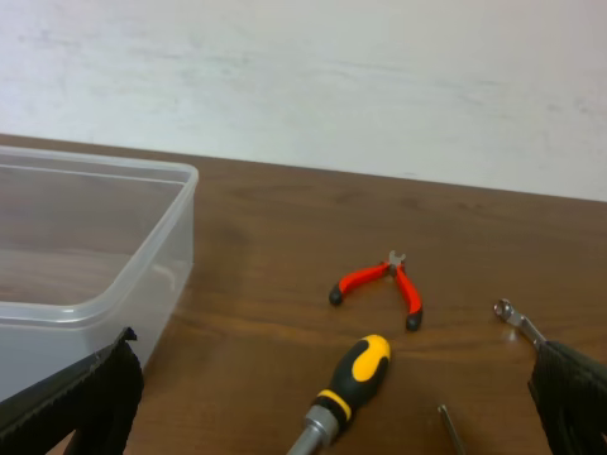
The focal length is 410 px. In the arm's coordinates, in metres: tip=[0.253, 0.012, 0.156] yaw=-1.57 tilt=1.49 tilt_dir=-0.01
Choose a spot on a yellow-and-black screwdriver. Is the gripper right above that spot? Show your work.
Yellow-and-black screwdriver: pixel (339, 398)
Where the gripper would land: below the image
Gap right in the image: about 0.015 m
Gap up in the image: about 0.107 m
Image right, in the arm's axes = (cos(yaw), sin(yaw)) = (cos(-1.57), sin(-1.57)) = (0.001, -1.000)
Image up, in the arm's axes = (-sin(yaw), cos(yaw)) = (1.000, 0.001)
Move = gap right * image right + gap up * image up = 0.015 * (0.001, -1.000) + 0.107 * (1.000, 0.001) = (0.107, -0.015) m
New position = tip + move = (0.253, 0.012) + (0.107, -0.015) = (0.360, -0.003) m
Distance to move = sqrt(0.107^2 + (-0.015)^2) = 0.108 m
Lined up (within 0.02 m)? 0.108 >= 0.02, so no
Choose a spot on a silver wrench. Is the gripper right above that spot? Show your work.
Silver wrench: pixel (519, 321)
Where the gripper would land: below the image
Gap right in the image: about 0.179 m
Gap up in the image: about 0.213 m
Image right, in the arm's axes = (cos(yaw), sin(yaw)) = (cos(-1.57), sin(-1.57)) = (0.001, -1.000)
Image up, in the arm's axes = (-sin(yaw), cos(yaw)) = (1.000, 0.001)
Move = gap right * image right + gap up * image up = 0.179 * (0.001, -1.000) + 0.213 * (1.000, 0.001) = (0.213, -0.179) m
New position = tip + move = (0.253, 0.012) + (0.213, -0.179) = (0.466, -0.167) m
Distance to move = sqrt(0.213^2 + (-0.179)^2) = 0.278 m
Lined up (within 0.02 m)? 0.278 >= 0.02, so no
